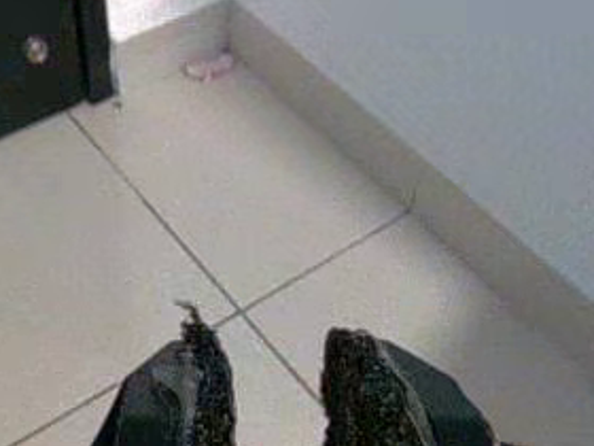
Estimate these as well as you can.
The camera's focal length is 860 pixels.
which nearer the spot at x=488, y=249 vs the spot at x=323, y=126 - the spot at x=488, y=249
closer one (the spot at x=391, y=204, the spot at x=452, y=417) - the spot at x=452, y=417
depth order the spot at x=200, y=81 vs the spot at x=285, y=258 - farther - the spot at x=200, y=81
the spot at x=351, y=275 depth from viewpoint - 42.0 inches
